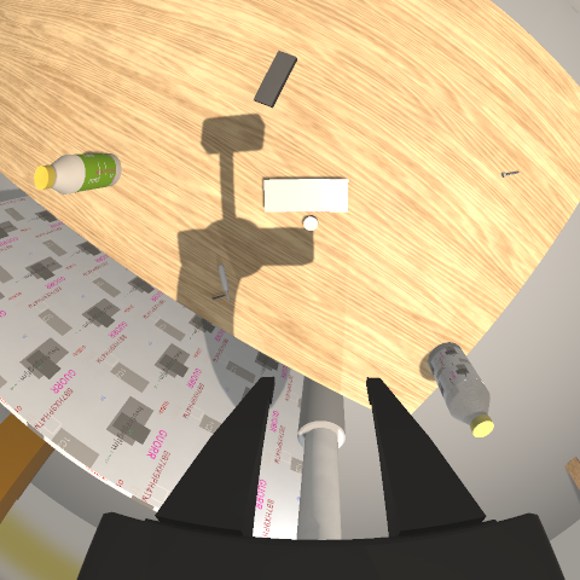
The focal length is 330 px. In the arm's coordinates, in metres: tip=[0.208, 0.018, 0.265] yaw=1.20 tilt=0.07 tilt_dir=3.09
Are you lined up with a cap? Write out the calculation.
Cap: pixel (311, 222)
Going straight down, the gripper lands at: (326, 244)
Offset right in the picture ≈ -0.020 m
Offset up in the picture ≈ 0.033 m
Picture right, in the arm's axes = (cos(yaw), sin(yaw)) = (cos(1.20), sin(1.20)) = (0.362, 0.932)
Picture up, in the arm's axes = (-sin(yaw), cos(yaw)) = (-0.932, 0.362)
Move = offset right × picture right + offset up × picture up = -0.020 × (0.362, 0.932) + 0.033 × (-0.932, 0.362) = (-0.038, -0.007) m
New position = tip + move = (0.208, 0.018) + (-0.038, -0.007) = (0.170, 0.011) m
Distance to move = √((-0.038)² + (-0.007)²) = 0.039 m
Lined up (within 0.02 m)? 0.039 ≥ 0.02, so no
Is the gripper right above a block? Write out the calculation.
Block: pixel (306, 195)
Going straight down, the gripper lands at: (326, 244)
Offset right in the picture ≈ -0.025 m
Offset up in the picture ≈ 0.073 m
Picture right, in the arm's axes = (cos(yaw), sin(yaw)) = (cos(1.20), sin(1.20)) = (0.362, 0.932)
Picture up, in the arm's axes = (-sin(yaw), cos(yaw)) = (-0.932, 0.362)
Move = offset right × picture right + offset up × picture up = -0.025 × (0.362, 0.932) + 0.073 × (-0.932, 0.362) = (-0.077, 0.003) m
New position = tip + move = (0.208, 0.018) + (-0.077, 0.003) = (0.131, 0.021) m
Distance to move = √((-0.077)² + 0.003²) = 0.077 m
Lined up (within 0.02 m)? 0.077 ≥ 0.02, so no
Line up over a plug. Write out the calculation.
Plug: pixel (224, 280)
Going straight down, the gripper lands at: (326, 244)
Offset right in the picture ≈ -0.151 m
Offset up in the picture ≈ -0.053 m
Picture right, in the arm's axes = (cos(yaw), sin(yaw)) = (cos(1.20), sin(1.20)) = (0.362, 0.932)
Picture up, in the arm's axes = (-sin(yaw), cos(yaw)) = (-0.932, 0.362)
Move = offset right × picture right + offset up × picture up = -0.151 × (0.362, 0.932) + (-0.053) × (-0.932, 0.362) = (-0.005, -0.160) m
New position = tip + move = (0.208, 0.018) + (-0.005, -0.160) = (0.203, -0.142) m
Distance to move = √((-0.005)² + (-0.160)²) = 0.160 m
Lined up already (within 0.02 m)? 0.160 ≥ 0.02, so no
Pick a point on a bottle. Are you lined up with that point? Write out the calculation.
Bottle: pixel (462, 388)
Going straight down, the gripper lands at: (326, 244)
Offset right in the picture ≈ 0.186 m
Offset up in the picture ≈ -0.165 m
Picture right, in the arm's axes = (cos(yaw), sin(yaw)) = (cos(1.20), sin(1.20)) = (0.362, 0.932)
Picture up, in the arm's axes = (-sin(yaw), cos(yaw)) = (-0.932, 0.362)
Move = offset right × picture right + offset up × picture up = 0.186 × (0.362, 0.932) + (-0.165) × (-0.932, 0.362) = (0.221, 0.114) m
New position = tip + move = (0.208, 0.018) + (0.221, 0.114) = (0.429, 0.132) m
Distance to move = √(0.221² + 0.114²) = 0.249 m
Lined up (within 0.02 m)? 0.249 ≥ 0.02, so no
